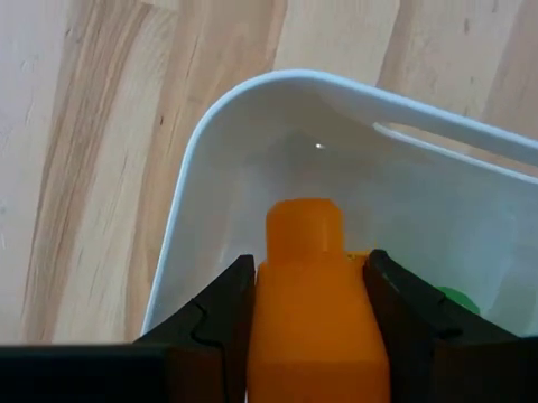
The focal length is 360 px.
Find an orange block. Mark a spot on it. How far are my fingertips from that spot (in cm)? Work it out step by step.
Where the fingertips would meet: at (303, 267), depth: about 11.0 cm
Orange block: at (313, 302), depth: about 8.7 cm
Forward = object depth - fingertip depth = 8.7 - 11.0 = -2.3 cm
Right of the fingertips: about 0.0 cm
Down from the fingertips: about 0.4 cm
Straight-line distance = sqrt(forward^2 + right^2 + down^2) = sqrt((-2.3)^2 + 0.0^2 + 0.4^2) = 2.3 cm
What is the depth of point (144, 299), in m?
0.167
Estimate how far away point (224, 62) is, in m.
0.148
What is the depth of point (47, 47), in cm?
14.9
